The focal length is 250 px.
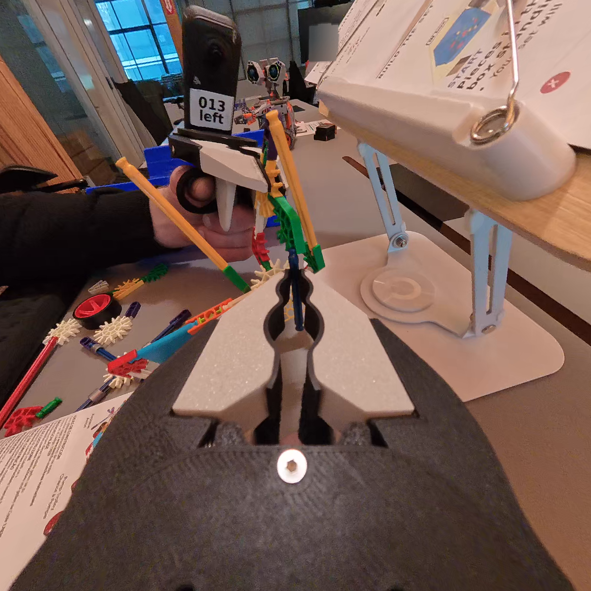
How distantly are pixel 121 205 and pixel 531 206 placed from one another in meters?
0.383

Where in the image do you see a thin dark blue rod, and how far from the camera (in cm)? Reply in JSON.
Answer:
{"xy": [295, 300], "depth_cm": 13.9}

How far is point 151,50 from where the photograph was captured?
4.643 m

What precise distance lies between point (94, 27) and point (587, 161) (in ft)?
19.964

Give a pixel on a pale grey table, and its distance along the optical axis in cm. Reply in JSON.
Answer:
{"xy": [367, 204], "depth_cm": 42.4}

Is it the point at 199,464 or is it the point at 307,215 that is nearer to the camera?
the point at 199,464

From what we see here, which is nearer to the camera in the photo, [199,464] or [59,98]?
[199,464]

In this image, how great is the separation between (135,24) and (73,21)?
1805mm

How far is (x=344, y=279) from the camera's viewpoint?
29.2cm

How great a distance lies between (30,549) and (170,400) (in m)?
0.177

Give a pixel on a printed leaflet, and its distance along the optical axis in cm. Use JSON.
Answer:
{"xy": [32, 473], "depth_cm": 16.7}

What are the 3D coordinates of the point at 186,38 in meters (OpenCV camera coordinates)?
(-0.086, -0.201, 0.194)

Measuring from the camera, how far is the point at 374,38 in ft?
0.666

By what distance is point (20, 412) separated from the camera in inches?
8.62

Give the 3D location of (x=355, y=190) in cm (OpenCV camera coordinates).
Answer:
(11.5, -20.1, 47.3)

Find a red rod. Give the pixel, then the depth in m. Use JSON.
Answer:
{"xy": [25, 380], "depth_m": 0.237}

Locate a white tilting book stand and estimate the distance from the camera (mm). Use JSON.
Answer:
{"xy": [448, 335], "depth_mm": 221}

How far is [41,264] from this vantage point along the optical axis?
31.3 centimetres

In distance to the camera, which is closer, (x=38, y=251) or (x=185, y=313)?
(x=185, y=313)

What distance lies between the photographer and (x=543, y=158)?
0.069 m

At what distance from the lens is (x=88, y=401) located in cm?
21.2

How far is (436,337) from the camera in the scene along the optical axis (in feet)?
0.727
